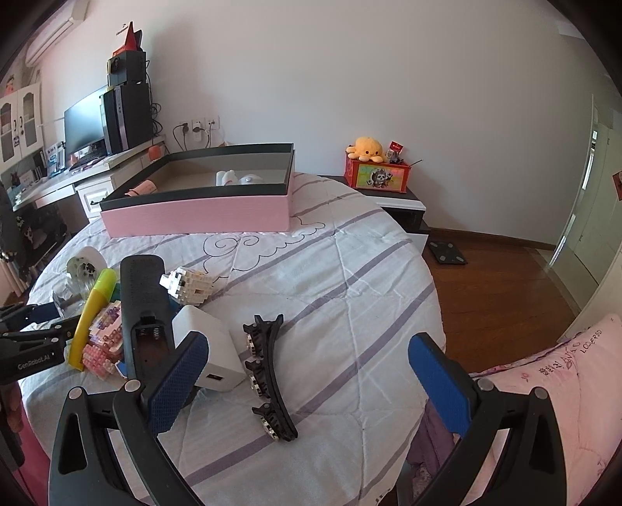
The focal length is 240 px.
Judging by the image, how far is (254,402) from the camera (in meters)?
0.13

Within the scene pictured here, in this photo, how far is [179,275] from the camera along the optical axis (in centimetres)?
16.6

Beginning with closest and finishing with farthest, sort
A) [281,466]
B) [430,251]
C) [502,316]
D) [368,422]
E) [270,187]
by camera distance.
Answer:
1. [281,466]
2. [368,422]
3. [270,187]
4. [502,316]
5. [430,251]

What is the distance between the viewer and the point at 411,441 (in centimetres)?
10.9

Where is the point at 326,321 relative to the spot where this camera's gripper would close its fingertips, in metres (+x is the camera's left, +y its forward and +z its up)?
(-0.014, 0.051, -0.005)

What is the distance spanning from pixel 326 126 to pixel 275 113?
0.962ft

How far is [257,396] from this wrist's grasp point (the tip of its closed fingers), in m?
0.05

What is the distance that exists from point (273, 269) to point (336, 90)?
1.26 meters

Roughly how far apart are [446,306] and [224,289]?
49.09 inches

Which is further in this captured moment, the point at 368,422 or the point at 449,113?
the point at 449,113

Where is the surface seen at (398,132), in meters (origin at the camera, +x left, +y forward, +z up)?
(-0.542, 1.176, 0.786)

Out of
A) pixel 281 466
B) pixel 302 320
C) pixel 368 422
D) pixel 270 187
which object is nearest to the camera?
pixel 281 466

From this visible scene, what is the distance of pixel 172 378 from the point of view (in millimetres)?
72

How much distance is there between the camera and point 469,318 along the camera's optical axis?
3.445ft

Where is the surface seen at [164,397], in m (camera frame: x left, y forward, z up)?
(0.049, 0.064, -0.045)

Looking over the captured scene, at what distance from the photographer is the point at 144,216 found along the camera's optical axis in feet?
0.85

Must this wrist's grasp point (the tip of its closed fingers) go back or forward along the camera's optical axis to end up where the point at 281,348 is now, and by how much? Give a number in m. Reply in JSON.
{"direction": "forward", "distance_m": 0.032}

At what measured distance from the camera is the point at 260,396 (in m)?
0.13

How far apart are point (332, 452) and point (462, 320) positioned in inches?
49.09

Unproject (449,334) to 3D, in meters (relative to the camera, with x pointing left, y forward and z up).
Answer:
(-0.696, 0.984, -0.328)

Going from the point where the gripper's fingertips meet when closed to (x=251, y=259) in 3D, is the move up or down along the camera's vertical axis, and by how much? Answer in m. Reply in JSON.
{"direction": "up", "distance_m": 0.043}

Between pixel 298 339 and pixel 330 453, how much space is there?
0.273ft

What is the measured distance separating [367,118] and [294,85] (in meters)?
0.44

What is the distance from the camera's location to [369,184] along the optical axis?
3.887ft

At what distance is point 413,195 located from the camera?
46.71 inches

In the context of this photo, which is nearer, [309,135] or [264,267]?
[264,267]

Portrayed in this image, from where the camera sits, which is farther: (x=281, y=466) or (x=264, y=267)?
(x=264, y=267)
